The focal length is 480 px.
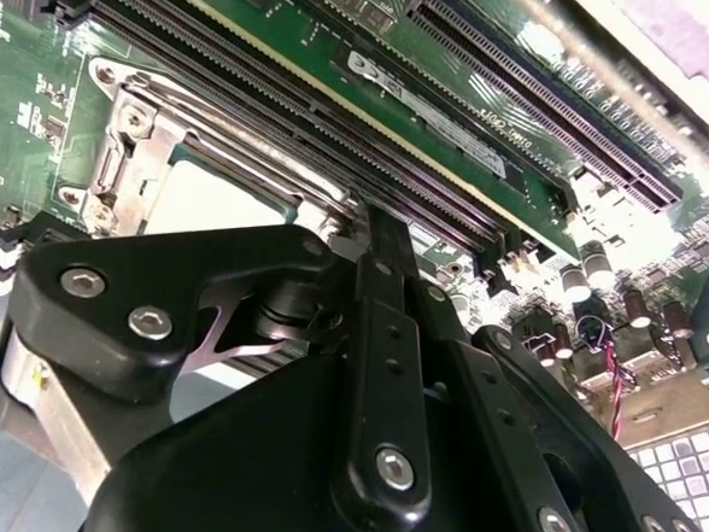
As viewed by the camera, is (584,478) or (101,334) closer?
(101,334)

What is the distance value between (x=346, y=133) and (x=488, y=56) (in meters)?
0.04

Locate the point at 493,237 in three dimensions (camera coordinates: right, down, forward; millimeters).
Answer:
(44, -9, 154)

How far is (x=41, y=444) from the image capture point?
79mm

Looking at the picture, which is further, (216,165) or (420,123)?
(216,165)

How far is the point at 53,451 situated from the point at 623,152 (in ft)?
0.46

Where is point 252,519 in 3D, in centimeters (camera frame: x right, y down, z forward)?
(-1.2, 3.0, 5.5)

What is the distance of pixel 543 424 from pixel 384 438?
0.05m

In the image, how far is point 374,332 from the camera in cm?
8.7

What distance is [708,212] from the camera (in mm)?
143

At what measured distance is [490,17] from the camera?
11.2cm

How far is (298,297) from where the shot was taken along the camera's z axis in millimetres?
109

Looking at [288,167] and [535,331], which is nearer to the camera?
[288,167]

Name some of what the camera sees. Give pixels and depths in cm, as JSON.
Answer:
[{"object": "chip", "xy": [206, 200], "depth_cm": 15.2}]

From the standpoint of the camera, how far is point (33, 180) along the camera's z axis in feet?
0.54

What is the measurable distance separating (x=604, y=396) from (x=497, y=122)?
0.12 m

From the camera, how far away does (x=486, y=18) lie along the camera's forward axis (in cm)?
11.2

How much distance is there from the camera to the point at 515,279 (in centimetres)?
14.7
